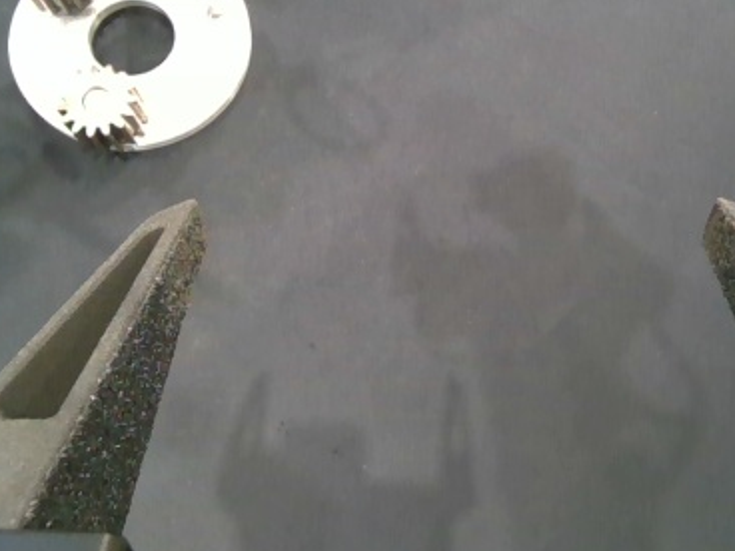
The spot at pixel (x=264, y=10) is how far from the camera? Depth: 0.400 m.
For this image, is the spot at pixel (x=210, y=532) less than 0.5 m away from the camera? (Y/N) Y
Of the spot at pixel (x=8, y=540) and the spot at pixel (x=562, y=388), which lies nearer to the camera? The spot at pixel (x=8, y=540), by the look of it.
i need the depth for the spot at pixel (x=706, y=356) I'd estimate 0.374 m.
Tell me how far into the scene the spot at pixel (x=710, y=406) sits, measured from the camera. I'd estimate 0.369 m.
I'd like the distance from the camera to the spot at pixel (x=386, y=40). It's roughly 0.401 m from the lens.
